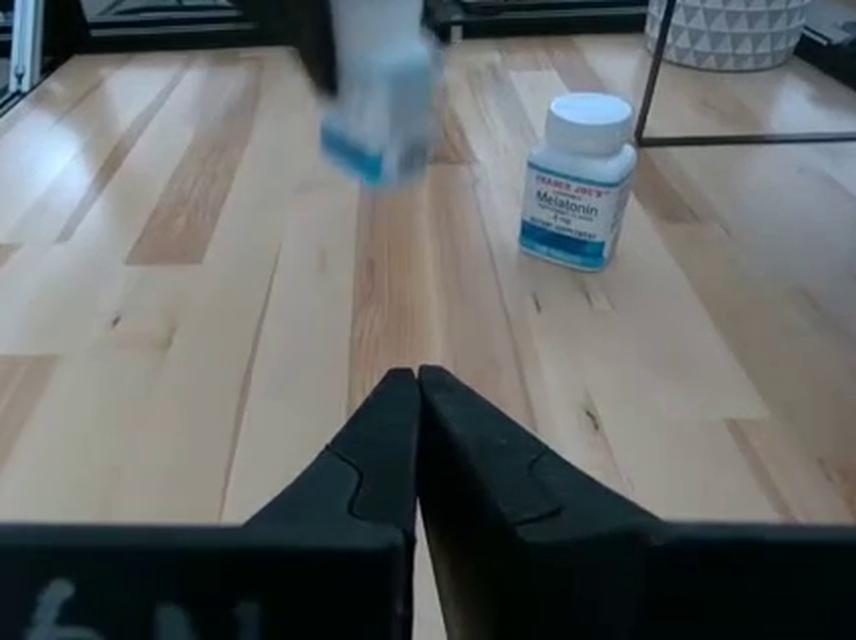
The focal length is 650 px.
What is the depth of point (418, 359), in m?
0.30
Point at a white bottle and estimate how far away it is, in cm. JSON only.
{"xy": [581, 184], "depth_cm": 32.0}
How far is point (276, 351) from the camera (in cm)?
30.9
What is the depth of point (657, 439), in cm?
25.9
